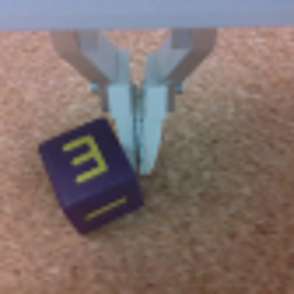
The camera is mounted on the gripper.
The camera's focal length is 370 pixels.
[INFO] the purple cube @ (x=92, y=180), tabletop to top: 0.044 metres.
